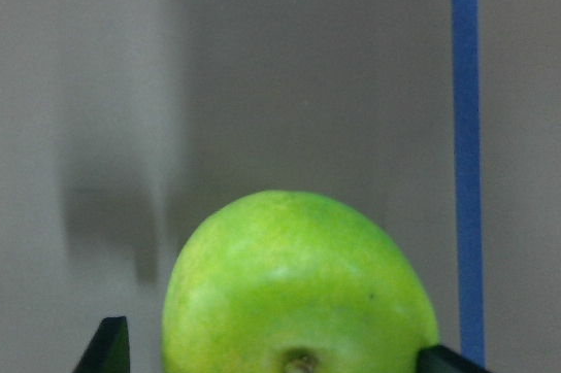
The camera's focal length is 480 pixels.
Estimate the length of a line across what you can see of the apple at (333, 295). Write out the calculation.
Physical size ≈ 7.8 cm
Edge pixels: (166, 295), (426, 295)
Size in pixels = 426 − 166 = 260 px
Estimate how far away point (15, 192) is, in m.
0.174
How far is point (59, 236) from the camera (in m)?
0.177
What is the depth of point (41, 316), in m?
0.181
